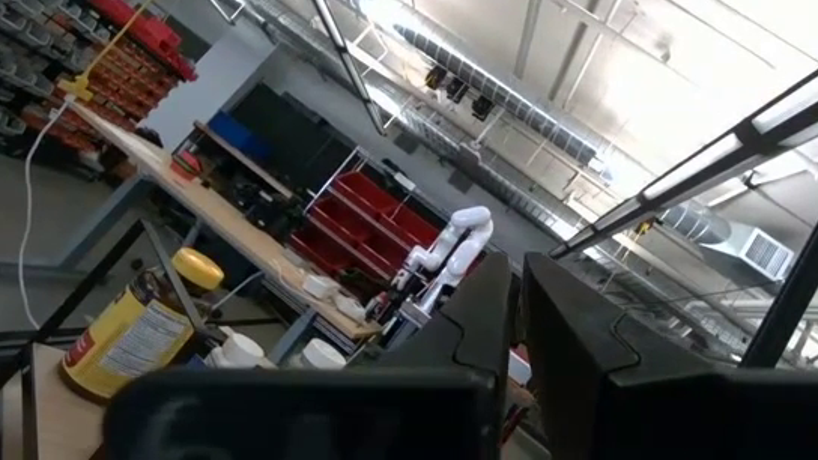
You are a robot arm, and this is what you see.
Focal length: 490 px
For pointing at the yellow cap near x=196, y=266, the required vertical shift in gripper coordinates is down.
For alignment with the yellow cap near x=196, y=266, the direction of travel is left.
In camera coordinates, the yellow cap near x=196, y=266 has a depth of 458 millimeters.
